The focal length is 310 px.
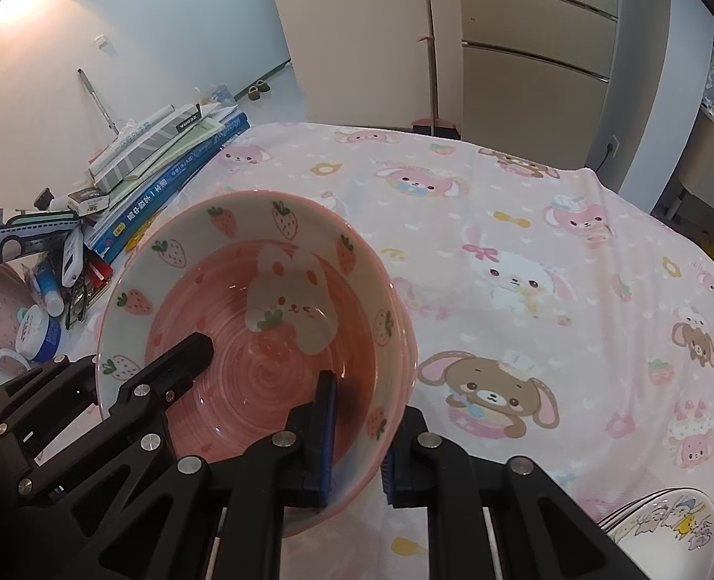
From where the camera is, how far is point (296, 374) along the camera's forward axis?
13.4 centimetres

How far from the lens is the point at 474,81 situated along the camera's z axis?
807mm

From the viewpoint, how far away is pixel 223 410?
0.415ft

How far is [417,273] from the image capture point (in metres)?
0.22

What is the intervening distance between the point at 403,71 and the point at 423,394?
1.52 meters

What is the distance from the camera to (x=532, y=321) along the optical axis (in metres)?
0.19

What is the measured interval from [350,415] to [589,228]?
0.28 metres

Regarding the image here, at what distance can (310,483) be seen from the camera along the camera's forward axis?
0.207ft

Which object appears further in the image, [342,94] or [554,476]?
[342,94]

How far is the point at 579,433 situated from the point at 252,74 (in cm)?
355.6

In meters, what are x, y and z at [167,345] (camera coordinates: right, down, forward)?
(-0.089, 0.026, 0.123)

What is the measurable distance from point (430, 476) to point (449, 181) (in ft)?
0.89

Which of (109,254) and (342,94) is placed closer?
(109,254)

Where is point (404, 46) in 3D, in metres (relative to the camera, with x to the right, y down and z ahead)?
(0.229, -1.129, 1.079)

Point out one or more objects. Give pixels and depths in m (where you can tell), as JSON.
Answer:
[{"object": "bowl", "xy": [262, 328], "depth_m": 0.140}, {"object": "white cartoon-printed dish", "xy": [661, 533]}]

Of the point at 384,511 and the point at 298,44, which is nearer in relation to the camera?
the point at 384,511

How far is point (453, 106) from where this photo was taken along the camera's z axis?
1.14 metres

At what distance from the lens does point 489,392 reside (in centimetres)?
16.9
